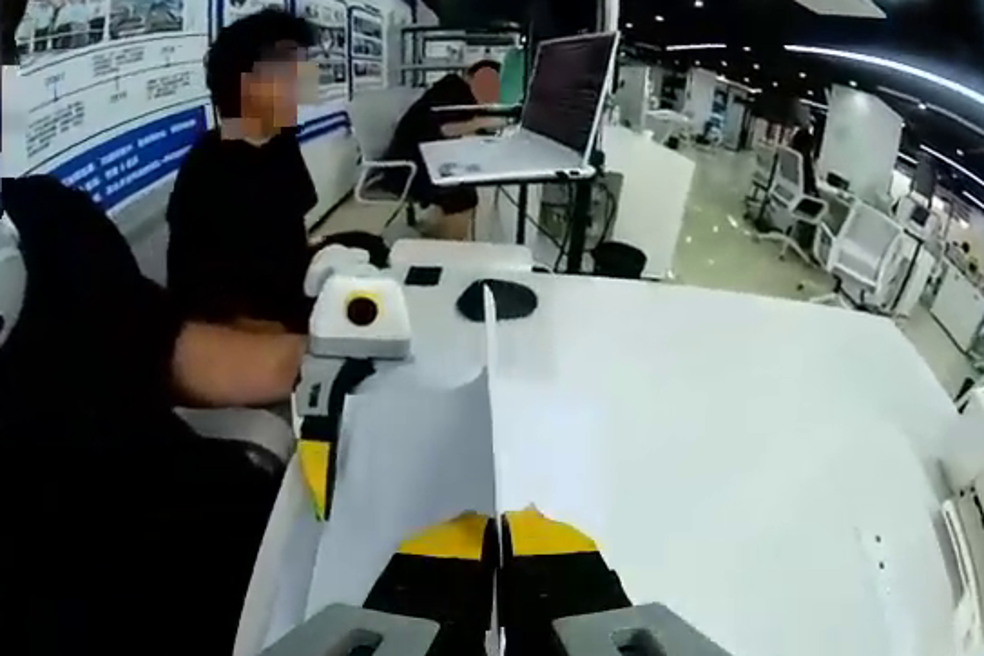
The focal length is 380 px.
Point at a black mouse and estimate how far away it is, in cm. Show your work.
Position in the image: (515, 299)
Opposite edges: (457, 300), (537, 300)
Size in the image = 537 - 457 = 80 px
Physical size ≈ 10.3 cm
Distance from the camera = focal length * physical size / size in the image = 380 * 10.3 / 80 = 48.9 cm
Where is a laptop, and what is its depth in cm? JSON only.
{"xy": [551, 145], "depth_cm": 65.3}
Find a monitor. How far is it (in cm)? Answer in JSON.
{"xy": [575, 66], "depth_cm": 54.3}
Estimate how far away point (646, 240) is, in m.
1.93
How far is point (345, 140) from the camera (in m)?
2.76
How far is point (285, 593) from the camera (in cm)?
20.6
